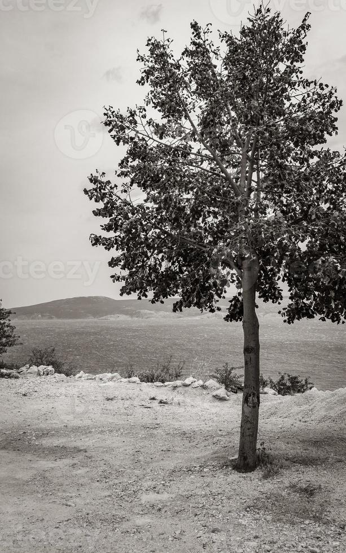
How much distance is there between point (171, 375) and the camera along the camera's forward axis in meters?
17.7

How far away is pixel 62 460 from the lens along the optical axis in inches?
343

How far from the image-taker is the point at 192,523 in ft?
19.3

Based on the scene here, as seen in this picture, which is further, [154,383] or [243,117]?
[154,383]

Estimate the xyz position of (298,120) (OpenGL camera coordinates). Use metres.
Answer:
(2.42, 3.01, -8.11)

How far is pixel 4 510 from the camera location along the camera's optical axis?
20.5ft

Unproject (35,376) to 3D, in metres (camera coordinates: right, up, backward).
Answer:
(-5.70, -4.15, -17.39)

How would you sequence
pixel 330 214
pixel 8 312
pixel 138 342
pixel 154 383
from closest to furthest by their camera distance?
pixel 330 214
pixel 154 383
pixel 8 312
pixel 138 342

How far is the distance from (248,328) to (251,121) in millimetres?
3947

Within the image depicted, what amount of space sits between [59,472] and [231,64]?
29.6ft

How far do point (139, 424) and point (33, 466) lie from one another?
347cm

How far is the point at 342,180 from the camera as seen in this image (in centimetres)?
847

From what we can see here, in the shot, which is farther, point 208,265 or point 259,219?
point 208,265

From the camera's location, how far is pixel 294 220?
8047 mm

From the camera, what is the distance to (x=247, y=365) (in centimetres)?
778

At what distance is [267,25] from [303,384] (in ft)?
42.6

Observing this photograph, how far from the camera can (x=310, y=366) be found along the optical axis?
33.9 meters

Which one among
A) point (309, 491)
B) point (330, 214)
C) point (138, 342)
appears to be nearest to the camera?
point (309, 491)

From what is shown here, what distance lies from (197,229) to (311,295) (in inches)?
106

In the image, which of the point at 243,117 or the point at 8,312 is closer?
the point at 243,117

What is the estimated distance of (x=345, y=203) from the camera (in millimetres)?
8016

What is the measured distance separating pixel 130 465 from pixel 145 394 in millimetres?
5541

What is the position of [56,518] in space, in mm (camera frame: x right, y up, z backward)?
(-1677, -3480, -6031)
